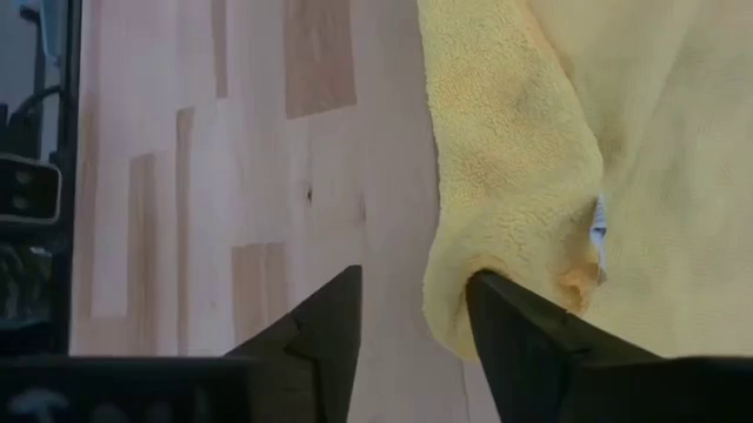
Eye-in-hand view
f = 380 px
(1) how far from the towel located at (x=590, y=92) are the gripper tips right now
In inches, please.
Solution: It measures 5.4 in.
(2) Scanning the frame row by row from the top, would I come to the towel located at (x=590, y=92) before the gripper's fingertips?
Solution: Yes.
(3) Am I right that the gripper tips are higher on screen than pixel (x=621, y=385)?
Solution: Yes.
